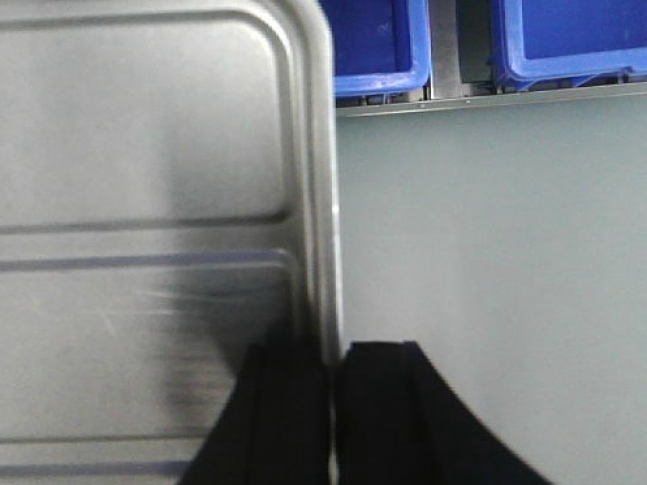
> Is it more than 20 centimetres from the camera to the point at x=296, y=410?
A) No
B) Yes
A)
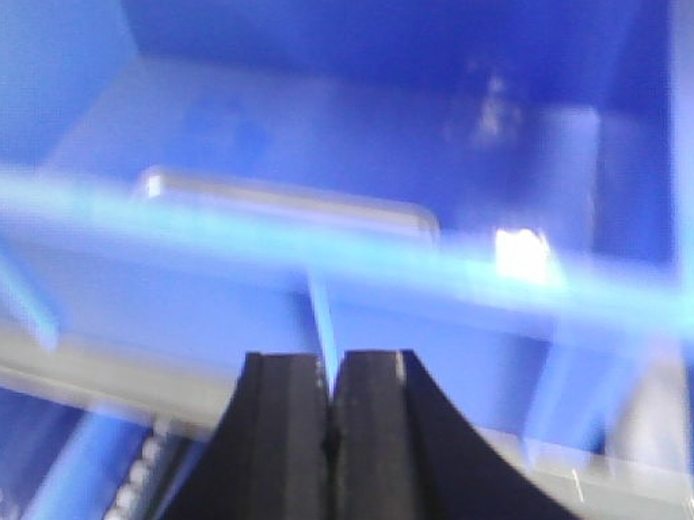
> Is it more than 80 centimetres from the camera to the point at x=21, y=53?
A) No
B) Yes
A)
